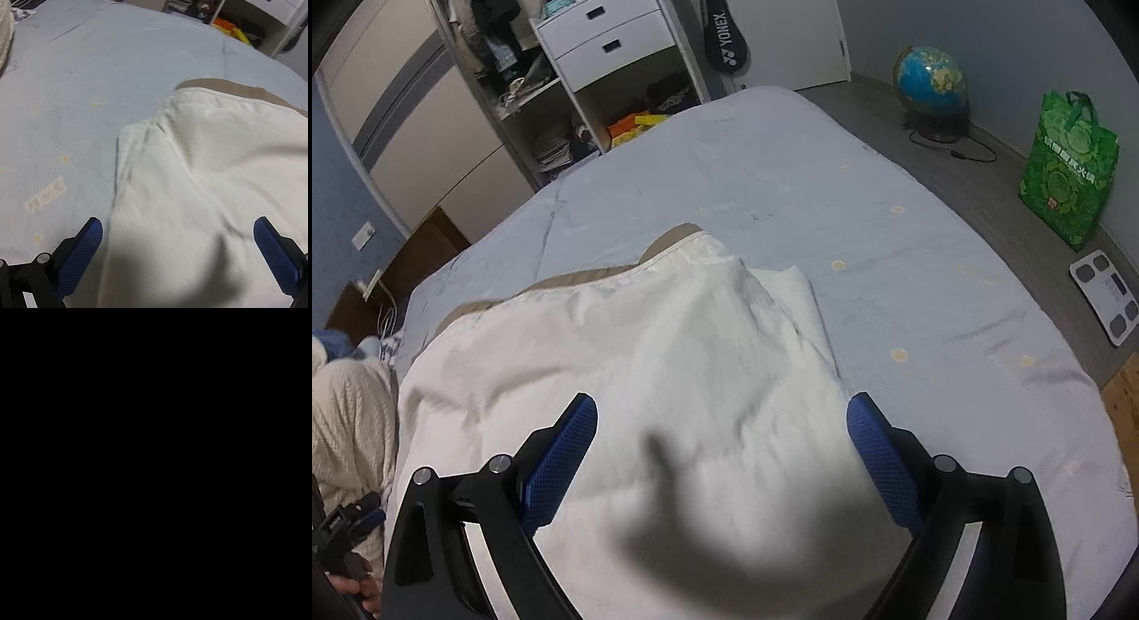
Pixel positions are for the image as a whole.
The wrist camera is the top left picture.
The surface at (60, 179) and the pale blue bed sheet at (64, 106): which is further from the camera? The pale blue bed sheet at (64, 106).
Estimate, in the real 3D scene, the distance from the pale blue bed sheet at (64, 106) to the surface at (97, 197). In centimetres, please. 18.6 centimetres.
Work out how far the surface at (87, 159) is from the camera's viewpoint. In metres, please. 0.258 metres.
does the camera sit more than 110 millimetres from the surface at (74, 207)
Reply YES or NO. YES.
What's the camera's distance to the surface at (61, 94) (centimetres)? 32.1 centimetres.
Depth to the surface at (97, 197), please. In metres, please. 0.231 metres.
